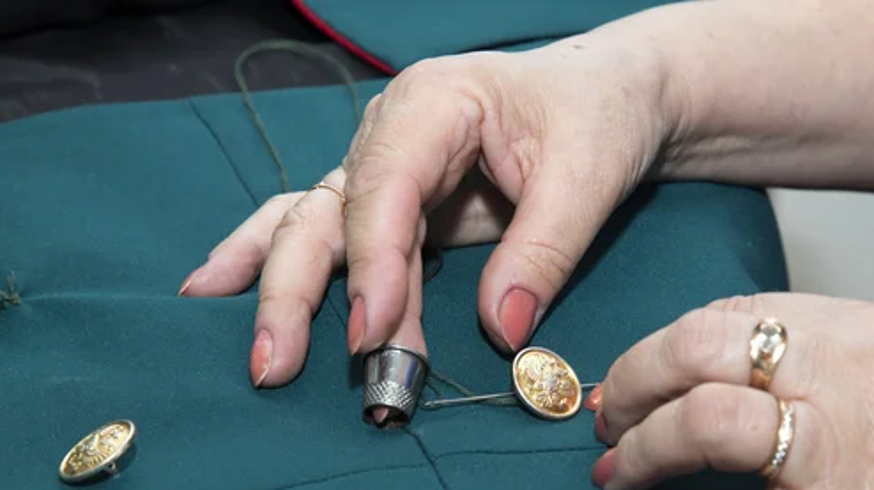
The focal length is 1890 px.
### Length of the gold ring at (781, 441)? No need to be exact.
My estimate is 2 cm.

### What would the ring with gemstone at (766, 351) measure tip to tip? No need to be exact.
Around 2 cm long.

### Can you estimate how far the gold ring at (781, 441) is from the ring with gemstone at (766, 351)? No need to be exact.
Straight line: 3 cm.

